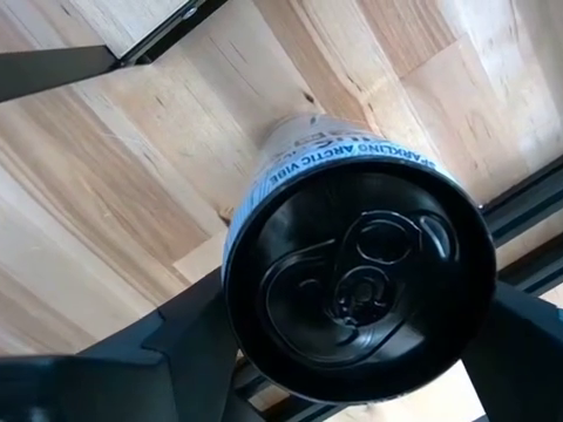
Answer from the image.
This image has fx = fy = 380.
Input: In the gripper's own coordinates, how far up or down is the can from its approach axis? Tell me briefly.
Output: Just 1.9 cm up.
